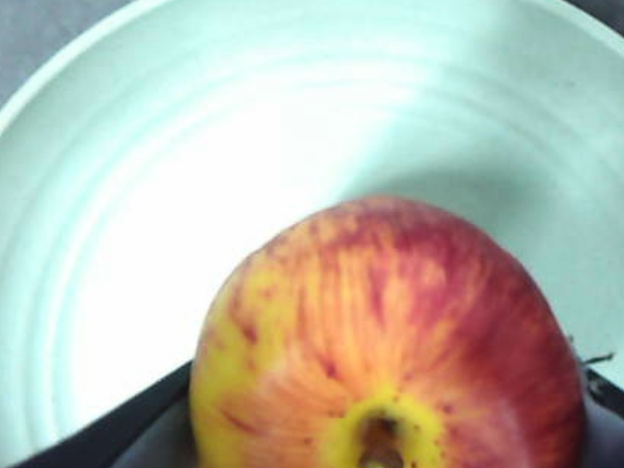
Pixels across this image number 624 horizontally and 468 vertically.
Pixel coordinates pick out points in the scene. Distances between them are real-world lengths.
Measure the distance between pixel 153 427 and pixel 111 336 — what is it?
0.253 ft

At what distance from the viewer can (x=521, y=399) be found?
9.7cm

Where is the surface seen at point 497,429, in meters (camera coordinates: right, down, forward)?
(0.027, 0.028, 0.096)

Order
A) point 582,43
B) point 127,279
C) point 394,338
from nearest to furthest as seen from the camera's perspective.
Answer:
point 394,338
point 582,43
point 127,279

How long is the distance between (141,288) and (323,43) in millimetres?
75

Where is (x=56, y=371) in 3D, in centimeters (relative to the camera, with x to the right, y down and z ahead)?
(-6.2, 3.4, 17.6)

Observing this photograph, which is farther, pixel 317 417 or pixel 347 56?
pixel 347 56

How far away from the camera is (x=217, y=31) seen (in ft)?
0.519

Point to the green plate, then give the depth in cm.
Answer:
[121, 156], 16.9 cm

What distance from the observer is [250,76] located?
0.165 m

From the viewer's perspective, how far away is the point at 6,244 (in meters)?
0.169

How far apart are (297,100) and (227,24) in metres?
0.023

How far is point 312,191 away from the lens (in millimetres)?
170

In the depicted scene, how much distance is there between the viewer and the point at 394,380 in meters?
0.096

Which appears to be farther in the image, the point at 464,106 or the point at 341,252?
the point at 464,106

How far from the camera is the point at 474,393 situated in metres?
0.096

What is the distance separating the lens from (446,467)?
98 mm

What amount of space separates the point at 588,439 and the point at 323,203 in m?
0.086
